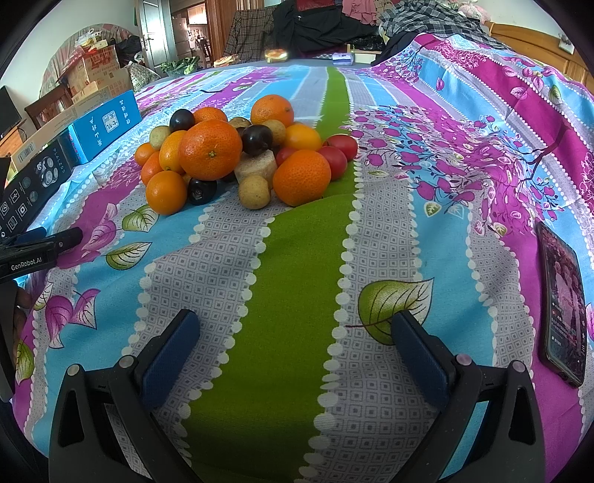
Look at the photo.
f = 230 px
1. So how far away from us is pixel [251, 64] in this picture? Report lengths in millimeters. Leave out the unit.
769
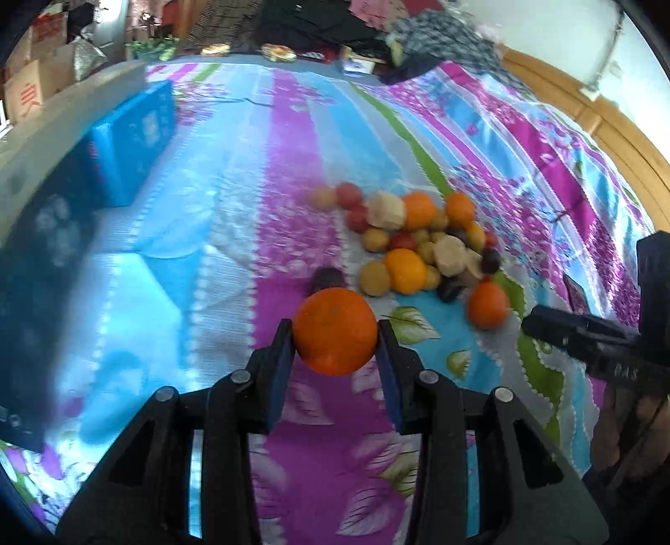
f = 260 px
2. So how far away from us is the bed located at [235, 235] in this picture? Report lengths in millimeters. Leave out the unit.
178
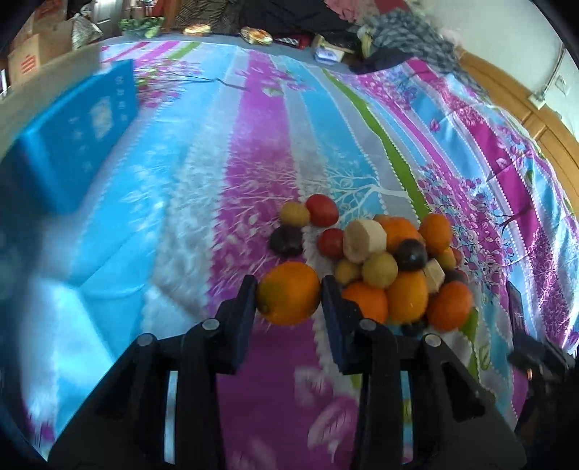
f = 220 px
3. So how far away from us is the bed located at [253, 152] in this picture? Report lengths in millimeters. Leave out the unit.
205
